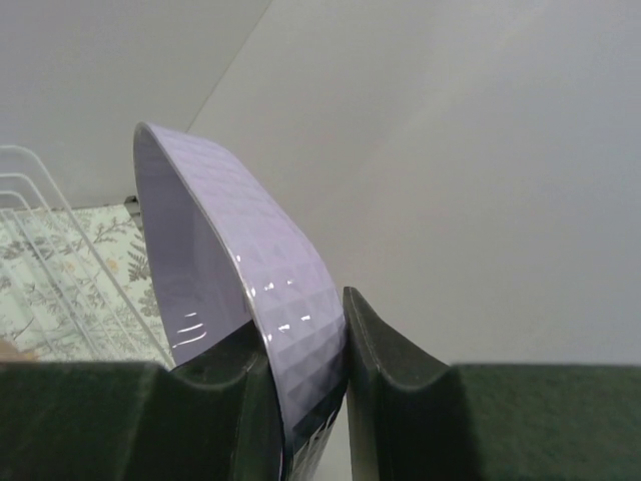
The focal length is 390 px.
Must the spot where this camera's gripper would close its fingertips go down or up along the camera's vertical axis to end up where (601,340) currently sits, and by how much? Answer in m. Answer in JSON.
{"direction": "down", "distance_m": 0.067}

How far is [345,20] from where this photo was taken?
1.458 feet

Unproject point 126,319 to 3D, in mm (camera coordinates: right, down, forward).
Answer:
(-269, 103, 541)

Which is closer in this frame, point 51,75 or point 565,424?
point 565,424

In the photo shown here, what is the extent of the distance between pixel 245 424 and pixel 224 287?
14.3cm

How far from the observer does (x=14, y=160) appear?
1.560 ft

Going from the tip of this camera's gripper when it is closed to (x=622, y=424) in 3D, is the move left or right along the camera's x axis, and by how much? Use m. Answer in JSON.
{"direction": "right", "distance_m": 0.026}

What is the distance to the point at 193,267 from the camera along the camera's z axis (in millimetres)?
215

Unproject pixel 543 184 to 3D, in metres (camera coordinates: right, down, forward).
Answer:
(0.205, -0.055, 0.360)

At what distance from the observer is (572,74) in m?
0.335

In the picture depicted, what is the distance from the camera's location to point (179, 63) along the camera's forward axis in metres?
0.497

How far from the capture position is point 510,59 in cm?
36.0

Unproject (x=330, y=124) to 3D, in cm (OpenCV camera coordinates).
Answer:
(1.1, -14.6, 47.7)

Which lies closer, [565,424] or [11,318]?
[565,424]

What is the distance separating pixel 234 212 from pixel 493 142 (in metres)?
0.345

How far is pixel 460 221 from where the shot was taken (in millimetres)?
411

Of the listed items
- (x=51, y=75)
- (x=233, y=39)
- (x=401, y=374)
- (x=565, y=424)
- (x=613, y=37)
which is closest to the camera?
(x=565, y=424)

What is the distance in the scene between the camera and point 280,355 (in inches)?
3.52

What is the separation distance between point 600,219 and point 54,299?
60.8 centimetres

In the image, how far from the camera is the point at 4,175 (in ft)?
1.577

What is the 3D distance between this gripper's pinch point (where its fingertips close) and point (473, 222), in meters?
0.302

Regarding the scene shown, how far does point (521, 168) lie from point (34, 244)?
23.29 inches

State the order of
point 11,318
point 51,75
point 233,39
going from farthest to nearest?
point 233,39 > point 11,318 > point 51,75

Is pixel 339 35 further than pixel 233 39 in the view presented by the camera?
No

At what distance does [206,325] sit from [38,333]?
371mm

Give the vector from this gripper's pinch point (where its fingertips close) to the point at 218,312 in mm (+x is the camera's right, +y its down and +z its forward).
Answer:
(-53, 17, 60)

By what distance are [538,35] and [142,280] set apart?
1.884 ft
